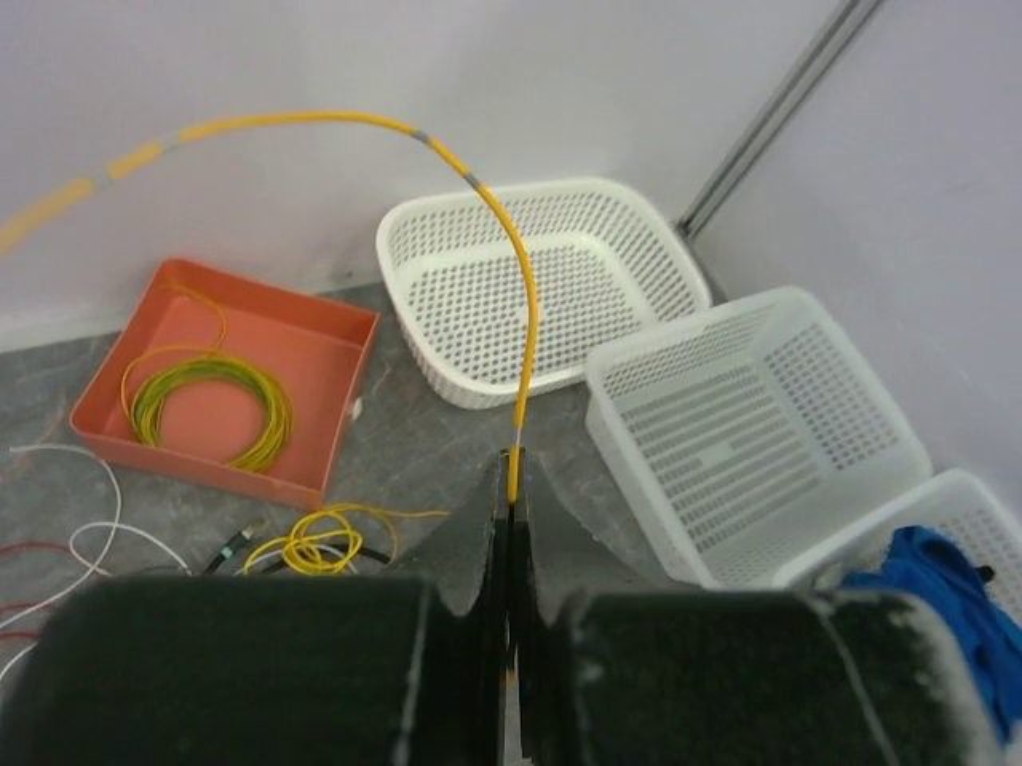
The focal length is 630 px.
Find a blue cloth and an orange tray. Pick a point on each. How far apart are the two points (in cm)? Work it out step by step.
Blue cloth: at (923, 565), depth ≈ 56.2 cm
Orange tray: at (310, 342), depth ≈ 62.5 cm
Offset across the image ≈ 61.2 cm
Depth offset = 62.5 - 56.2 = 6.3 cm
Distance = √(offset across the image² + depth offset²) = √(61.2² + 6.3²) = 61.5 cm
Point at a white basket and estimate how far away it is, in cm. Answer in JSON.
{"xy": [746, 431], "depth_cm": 74.1}
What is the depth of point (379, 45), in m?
0.484
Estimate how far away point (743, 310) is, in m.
0.695
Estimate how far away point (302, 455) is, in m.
0.568
